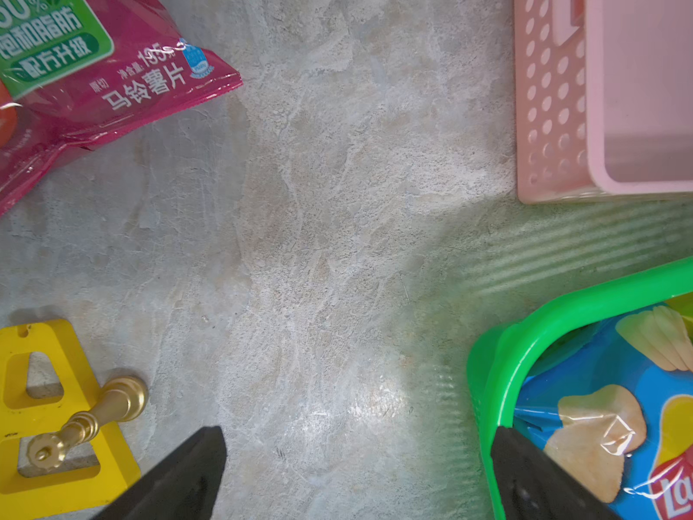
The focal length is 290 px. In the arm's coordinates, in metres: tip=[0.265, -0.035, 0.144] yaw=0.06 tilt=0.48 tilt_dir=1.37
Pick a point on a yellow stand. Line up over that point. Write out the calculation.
Yellow stand: at (69, 490)
Where the gripper would land: (338, 336)
Error right in the image ≈ -0.185 m
Error up in the image ≈ -0.091 m
Image right, in the arm's axes = (cos(yaw), sin(yaw)) = (cos(0.06), sin(0.06)) = (0.998, 0.060)
Image up, in the arm's axes = (-sin(yaw), cos(yaw)) = (-0.060, 0.998)
Move = error right × image right + error up × image up = -0.185 × (0.998, 0.060) + (-0.091) × (-0.060, 0.998) = (-0.179, -0.102) m
Goal = tip + move = (0.265, -0.035) + (-0.179, -0.102) = (0.086, -0.137) m
Distance to move = √((-0.179)² + (-0.102)²) = 0.206 m
Lined up before the move (within 0.02 m)? 0.206 ≥ 0.02, so no
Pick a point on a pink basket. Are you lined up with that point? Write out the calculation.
Pink basket: at (652, 100)
Where the gripper would land: (338, 336)
Error right in the image ≈ 0.264 m
Error up in the image ≈ 0.182 m
Image right, in the arm's axes = (cos(yaw), sin(yaw)) = (cos(0.06), sin(0.06)) = (0.998, 0.060)
Image up, in the arm's axes = (-sin(yaw), cos(yaw)) = (-0.060, 0.998)
Move = error right × image right + error up × image up = 0.264 × (0.998, 0.060) + 0.182 × (-0.060, 0.998) = (0.253, 0.197) m
Goal = tip + move = (0.265, -0.035) + (0.253, 0.197) = (0.518, 0.162) m
Distance to move = √(0.253² + 0.197²) = 0.321 m
Lined up (within 0.02 m)? 0.321 ≥ 0.02, so no
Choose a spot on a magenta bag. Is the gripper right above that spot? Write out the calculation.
Magenta bag: at (72, 71)
Where the gripper would land: (338, 336)
Error right in the image ≈ -0.140 m
Error up in the image ≈ 0.146 m
Image right, in the arm's axes = (cos(yaw), sin(yaw)) = (cos(0.06), sin(0.06)) = (0.998, 0.060)
Image up, in the arm's axes = (-sin(yaw), cos(yaw)) = (-0.060, 0.998)
Move = error right × image right + error up × image up = -0.140 × (0.998, 0.060) + 0.146 × (-0.060, 0.998) = (-0.148, 0.137) m
Goal = tip + move = (0.265, -0.035) + (-0.148, 0.137) = (0.117, 0.102) m
Distance to move = √((-0.148)² + 0.137²) = 0.202 m
Lined up (within 0.02 m)? 0.202 ≥ 0.02, so no
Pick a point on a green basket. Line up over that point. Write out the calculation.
Green basket: at (507, 349)
Where the gripper would land: (338, 336)
Error right in the image ≈ 0.080 m
Error up in the image ≈ 0.012 m (measured in the arm's xy plane; from this camera angle, the point appears below the landing spot)
Image right, in the arm's axes = (cos(yaw), sin(yaw)) = (cos(0.06), sin(0.06)) = (0.998, 0.060)
Image up, in the arm's axes = (-sin(yaw), cos(yaw)) = (-0.060, 0.998)
Move = error right × image right + error up × image up = 0.080 × (0.998, 0.060) + 0.012 × (-0.060, 0.998) = (0.079, 0.017) m
Goal = tip + move = (0.265, -0.035) + (0.079, 0.017) = (0.344, -0.018) m
Distance to move = √(0.079² + 0.017²) = 0.081 m
Lined up before the move (within 0.02 m)? 0.081 ≥ 0.02, so no
